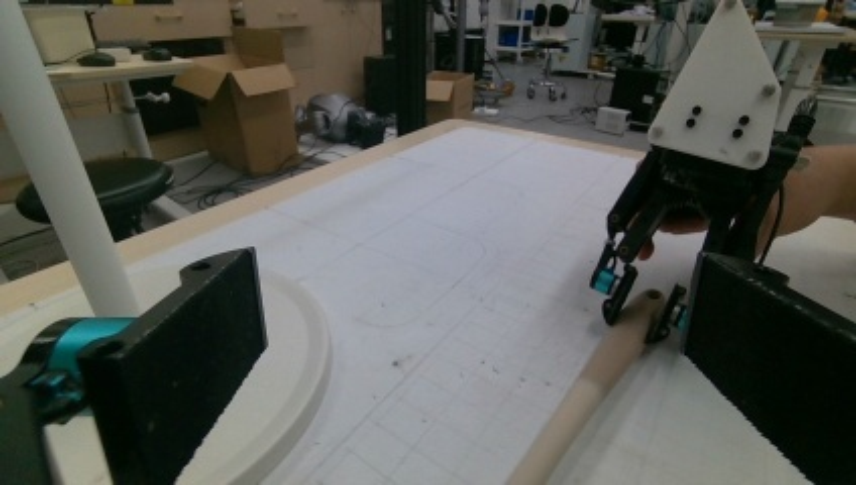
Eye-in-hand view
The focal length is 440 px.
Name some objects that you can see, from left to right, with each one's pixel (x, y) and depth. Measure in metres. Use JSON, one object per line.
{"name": "white pole", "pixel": [37, 126], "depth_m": 0.179}
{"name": "black computer mouse", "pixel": [93, 59], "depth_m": 1.267}
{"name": "black round stool", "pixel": [124, 186], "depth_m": 1.016}
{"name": "white pole", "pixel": [132, 120], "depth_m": 1.655}
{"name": "black computer mouse", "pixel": [154, 53], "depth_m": 1.442}
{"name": "cardboard box", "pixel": [245, 114], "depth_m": 2.137}
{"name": "white round base", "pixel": [285, 389], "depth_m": 0.224}
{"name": "cardboard box", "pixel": [449, 95], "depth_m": 2.668}
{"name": "office chair", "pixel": [550, 19], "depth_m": 3.926}

